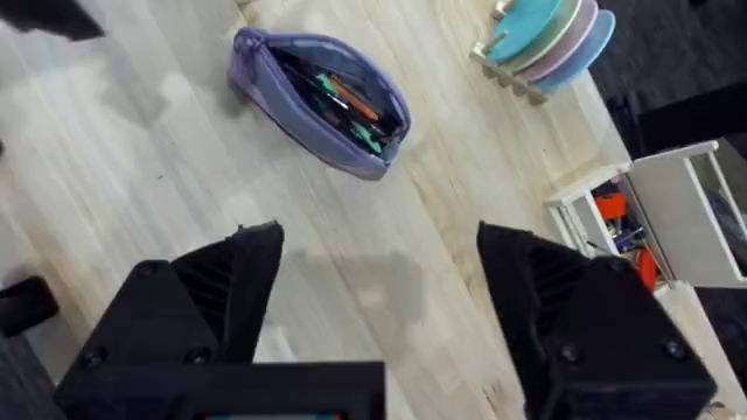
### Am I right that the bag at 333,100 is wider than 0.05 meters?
yep

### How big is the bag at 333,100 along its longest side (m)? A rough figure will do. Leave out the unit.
0.21

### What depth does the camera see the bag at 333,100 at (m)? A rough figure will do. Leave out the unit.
0.49

